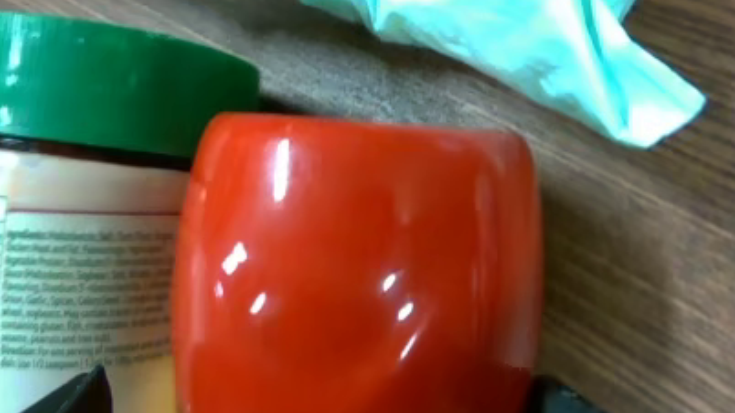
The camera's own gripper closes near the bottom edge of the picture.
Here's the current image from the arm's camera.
- depth at the small jar at x=85, y=99 (centimetres): 10.1
- finger alignment to the small jar at x=85, y=99 (centimetres; count right and down as positive): [-4.0, -4.3]
